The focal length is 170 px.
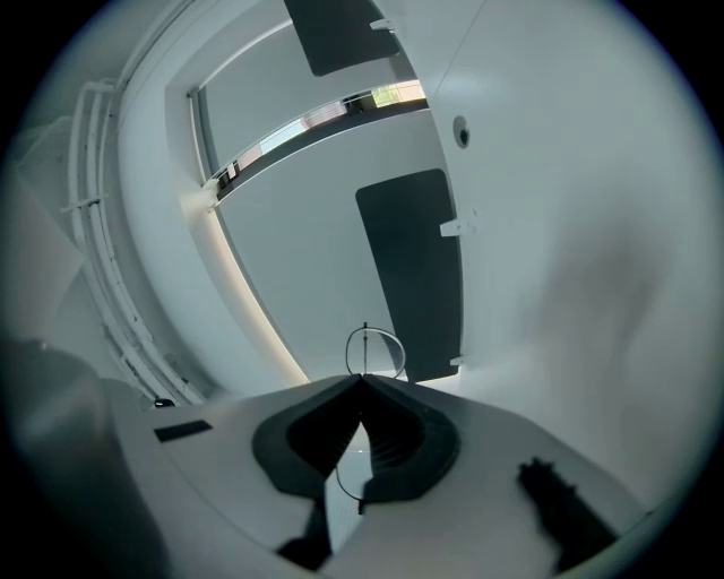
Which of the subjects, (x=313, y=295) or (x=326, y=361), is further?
(x=326, y=361)

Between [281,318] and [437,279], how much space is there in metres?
0.810

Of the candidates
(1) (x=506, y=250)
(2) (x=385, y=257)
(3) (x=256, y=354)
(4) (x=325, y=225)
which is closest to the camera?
(1) (x=506, y=250)

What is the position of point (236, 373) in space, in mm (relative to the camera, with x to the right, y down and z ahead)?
(-958, 629, 1023)

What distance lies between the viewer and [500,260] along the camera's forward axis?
0.908ft

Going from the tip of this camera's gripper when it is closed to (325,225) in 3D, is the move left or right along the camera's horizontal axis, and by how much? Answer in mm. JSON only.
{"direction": "left", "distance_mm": 150}

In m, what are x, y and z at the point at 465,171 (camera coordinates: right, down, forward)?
(0.219, -0.259, 0.295)

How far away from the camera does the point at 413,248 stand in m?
0.462

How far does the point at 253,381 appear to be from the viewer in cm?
101.3

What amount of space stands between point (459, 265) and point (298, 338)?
0.892 meters

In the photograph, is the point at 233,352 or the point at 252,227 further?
the point at 233,352

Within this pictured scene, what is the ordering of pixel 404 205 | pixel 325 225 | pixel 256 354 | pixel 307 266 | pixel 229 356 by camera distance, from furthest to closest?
pixel 229 356 > pixel 256 354 > pixel 307 266 > pixel 325 225 > pixel 404 205

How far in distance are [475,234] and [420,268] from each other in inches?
7.15

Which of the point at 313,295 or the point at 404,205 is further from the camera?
the point at 313,295

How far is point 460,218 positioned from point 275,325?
1.010 metres

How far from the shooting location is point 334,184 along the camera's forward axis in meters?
0.569

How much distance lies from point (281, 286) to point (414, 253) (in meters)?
0.649

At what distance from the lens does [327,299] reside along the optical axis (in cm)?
78.7

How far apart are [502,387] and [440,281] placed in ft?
1.122

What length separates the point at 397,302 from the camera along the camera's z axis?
0.544 metres

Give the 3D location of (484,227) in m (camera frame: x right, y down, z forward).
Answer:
(0.252, -0.130, 0.303)

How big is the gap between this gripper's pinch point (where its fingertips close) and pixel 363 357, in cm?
88.2

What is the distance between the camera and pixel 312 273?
0.738 m

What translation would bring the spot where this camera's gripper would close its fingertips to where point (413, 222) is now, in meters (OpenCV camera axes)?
(0.137, -0.235, 0.323)

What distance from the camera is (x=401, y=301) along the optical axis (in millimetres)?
542

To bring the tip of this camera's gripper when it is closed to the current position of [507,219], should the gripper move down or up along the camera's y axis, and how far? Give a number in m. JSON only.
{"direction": "up", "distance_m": 0.171}

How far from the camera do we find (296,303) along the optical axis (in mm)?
822
